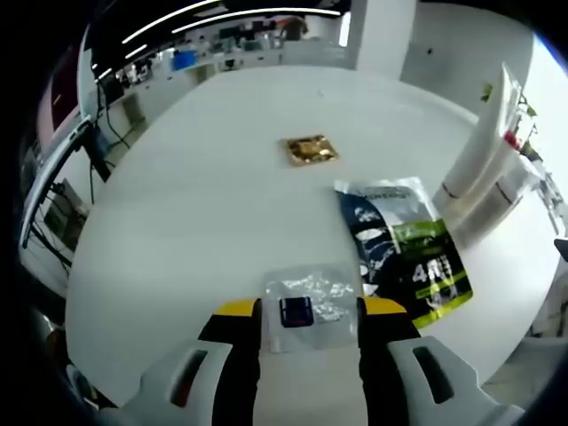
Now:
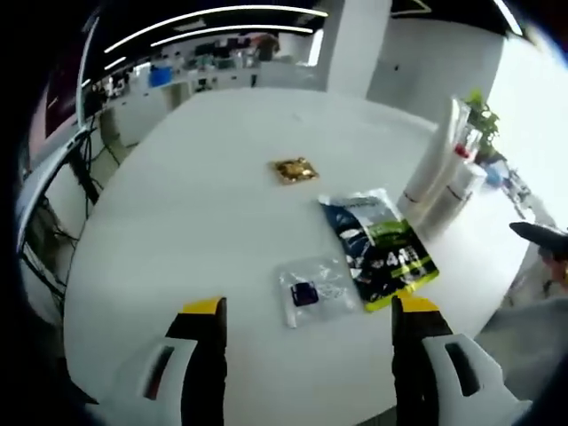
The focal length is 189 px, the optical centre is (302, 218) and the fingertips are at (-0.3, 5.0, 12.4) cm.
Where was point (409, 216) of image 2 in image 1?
[446, 215]
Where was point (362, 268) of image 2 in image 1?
[379, 284]
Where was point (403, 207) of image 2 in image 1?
[440, 203]
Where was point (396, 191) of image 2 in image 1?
[431, 182]
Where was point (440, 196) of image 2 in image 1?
[487, 195]
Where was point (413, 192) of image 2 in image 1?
[454, 185]
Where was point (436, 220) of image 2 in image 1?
[479, 225]
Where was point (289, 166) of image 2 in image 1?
[304, 145]
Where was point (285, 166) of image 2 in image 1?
[299, 144]
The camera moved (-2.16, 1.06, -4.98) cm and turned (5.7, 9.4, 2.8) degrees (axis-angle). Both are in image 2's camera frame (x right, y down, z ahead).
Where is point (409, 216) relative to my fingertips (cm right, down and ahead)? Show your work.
In image 1: (446, 215)
Lens distortion: too large to triangulate
Depth by eye ≈ 24.6 cm
Right of the camera ≈ 15.8 cm
Down from the camera ≈ -0.3 cm
From the fingertips = (right, down, depth) - fingertips = (15.8, -0.3, 24.6) - (-0.3, 5.0, 12.4) = (16.1, -5.3, 12.2) cm
If I closed now, would that point be between the fingertips? no
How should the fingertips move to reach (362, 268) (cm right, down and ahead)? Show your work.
In image 1: (379, 284)
Lens distortion: small
Without the rotation = (379, 284) rotated by (-5.7, -9.4, -2.8) degrees = (350, 299)
Disparity in y = 299 - 268 = 31 px
Pixels from centre = 299 - 218 = 81 px
Depth = (focal length × move down - pixels from centre × move ahead) / disparity = (189 × 1.06 - 81 × (-4.98)) / 31 = (200.34 - (-403.38)) / 31 = 603.72 / 31 = 19.5 cm
Right of the camera ≈ 6.6 cm
Down from the camera ≈ 5.5 cm
From the fingertips = (right, down, depth) - fingertips = (6.6, 5.5, 19.5) - (-0.3, 5.0, 12.4) = (6.9, 0.5, 7.1) cm
If I closed now, would that point be between the fingertips? no
